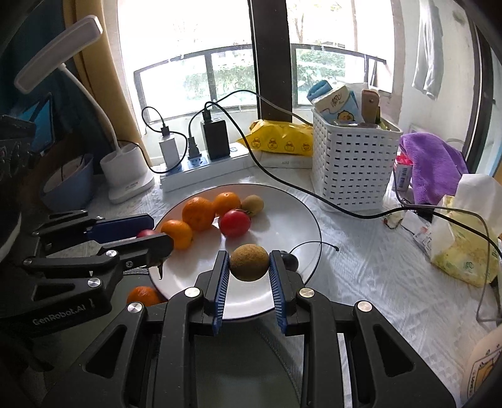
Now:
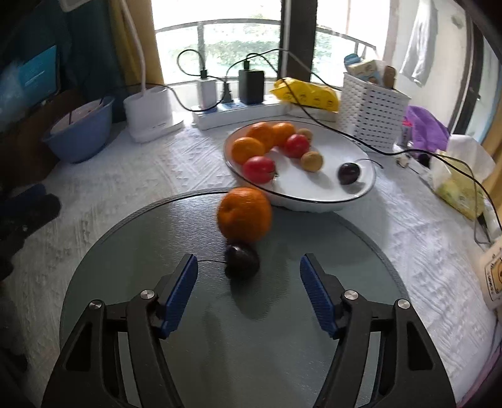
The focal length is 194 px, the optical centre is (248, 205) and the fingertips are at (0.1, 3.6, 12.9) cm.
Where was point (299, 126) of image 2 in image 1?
[247, 193]
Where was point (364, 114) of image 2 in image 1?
[332, 167]
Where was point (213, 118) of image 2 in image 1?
[174, 180]
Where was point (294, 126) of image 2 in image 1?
[240, 194]
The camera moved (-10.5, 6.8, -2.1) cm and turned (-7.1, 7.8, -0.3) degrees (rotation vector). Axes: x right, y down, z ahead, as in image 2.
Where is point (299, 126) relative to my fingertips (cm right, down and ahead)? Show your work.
In image 1: (247, 193)
Lens distortion: small
Without the rotation = (247, 193) rotated by (7.1, -7.8, 0.3) degrees = (220, 168)
Parallax in x = 220 - 299 = -79 px
Pixels from centre = 220 - 248 = -28 px
Depth = (focal length * move right - pixels from centre * move ahead) / parallax = (194 * (-10.5) - (-28) * (-2.1)) / (-79) = (-2037 - 58.8) / (-79) = -2095.8 / (-79) = 26.5 cm
Right of the camera ~ 7.6 cm
Down from the camera ~ -11.7 cm
Offset = (right, down, depth) - fingertips = (7.6, -11.7, 26.5) - (0.1, 3.6, 12.9) = (7.5, -15.3, 13.6) cm
Would the fingertips close on that exact spot? no
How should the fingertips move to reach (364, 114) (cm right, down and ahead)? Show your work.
In image 1: (332, 167)
Lens distortion: too large to triangulate
Estimated depth ~ 22.4 cm
Right of the camera ~ 17.1 cm
Down from the camera ~ -13.3 cm
Offset = (right, down, depth) - fingertips = (17.1, -13.3, 22.4) - (0.1, 3.6, 12.9) = (17.0, -16.9, 9.5) cm
Would the fingertips close on that exact spot? no
